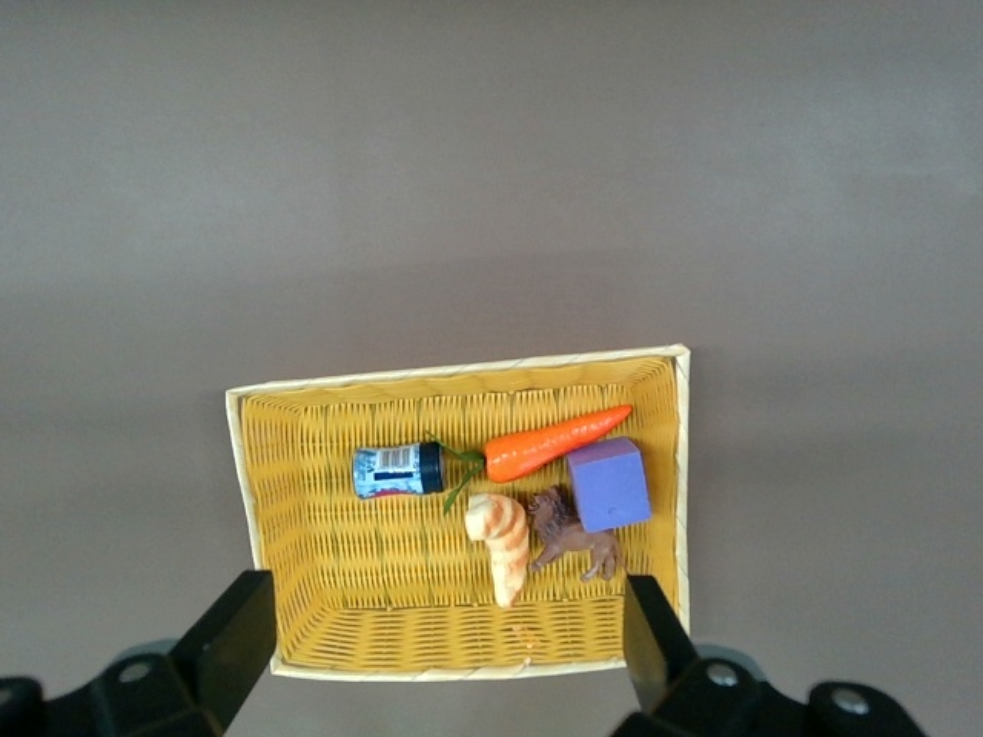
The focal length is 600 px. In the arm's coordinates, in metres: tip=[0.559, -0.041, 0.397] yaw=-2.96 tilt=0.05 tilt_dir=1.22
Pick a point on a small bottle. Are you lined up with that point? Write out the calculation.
Small bottle: pixel (404, 469)
Where the gripper would land: (488, 377)
Gap right in the picture: about -0.075 m
Gap up in the picture: about -0.083 m
Picture right, in the arm's axes = (cos(yaw), sin(yaw)) = (cos(-2.96), sin(-2.96)) = (-0.984, -0.181)
Picture up, in the arm's axes = (-sin(yaw), cos(yaw)) = (0.181, -0.984)
Move = gap right * picture right + gap up * picture up = -0.075 * (-0.984, -0.181) + (-0.083) * (0.181, -0.984) = (0.059, 0.095) m
New position = tip + move = (0.559, -0.041) + (0.059, 0.095) = (0.618, 0.054) m
Distance to move = sqrt(0.059^2 + 0.095^2) = 0.112 m
Lined up (within 0.02 m)? 0.112 >= 0.02, so no
